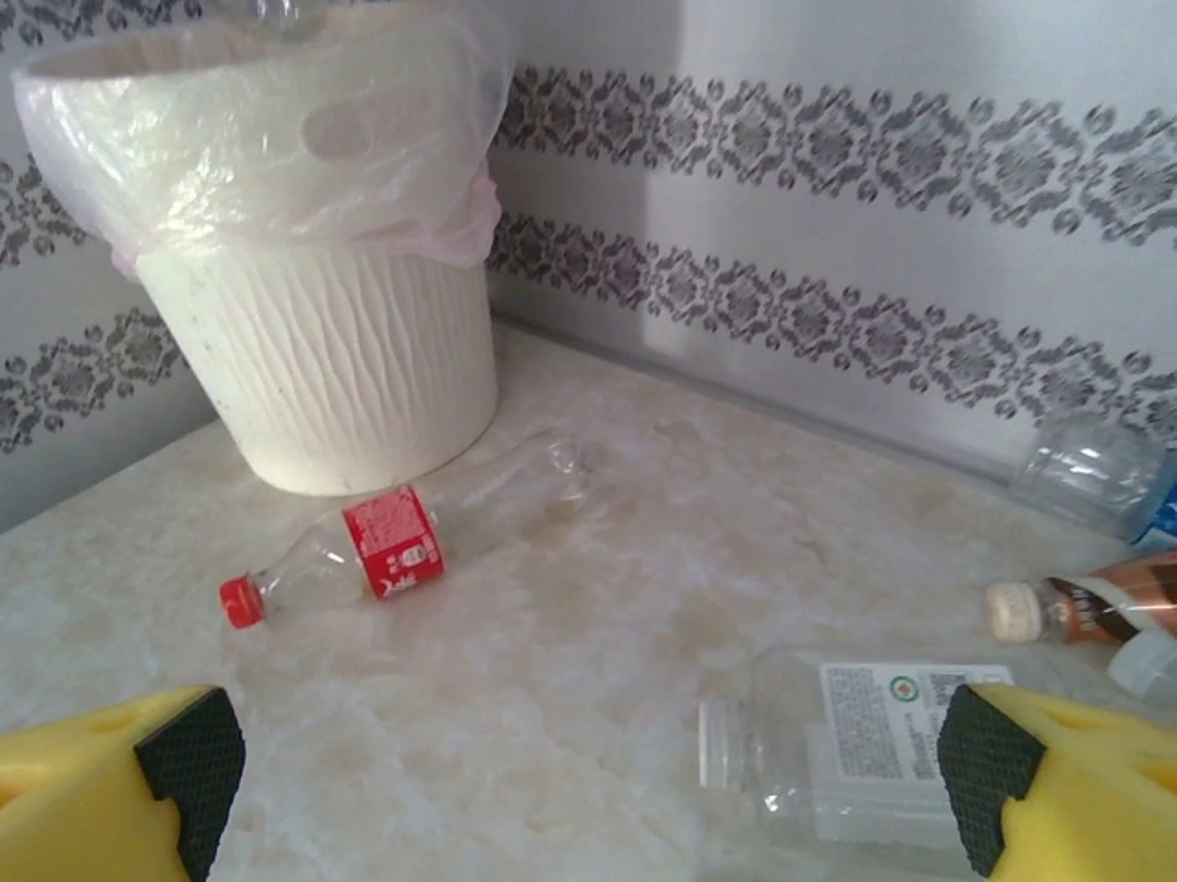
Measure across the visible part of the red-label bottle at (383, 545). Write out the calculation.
Real size ≈ 25.9 cm
Endpoints: (224, 609), (583, 466)
Apparent size = √((583 − 224)² + (609 − 466)²) = 386 px
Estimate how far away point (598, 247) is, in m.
0.67
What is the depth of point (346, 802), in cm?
36.0
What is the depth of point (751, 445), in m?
0.56
